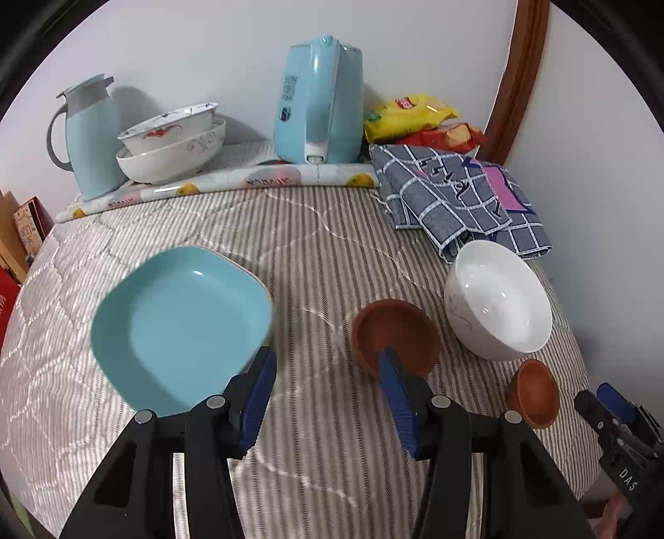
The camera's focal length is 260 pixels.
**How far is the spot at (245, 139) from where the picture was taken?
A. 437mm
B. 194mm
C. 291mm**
A

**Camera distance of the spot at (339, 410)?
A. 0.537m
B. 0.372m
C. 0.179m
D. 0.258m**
C

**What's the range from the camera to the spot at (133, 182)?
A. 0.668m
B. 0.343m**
B

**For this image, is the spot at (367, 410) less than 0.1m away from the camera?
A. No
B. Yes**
A

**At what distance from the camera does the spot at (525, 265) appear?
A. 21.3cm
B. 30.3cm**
A

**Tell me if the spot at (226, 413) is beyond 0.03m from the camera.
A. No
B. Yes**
B

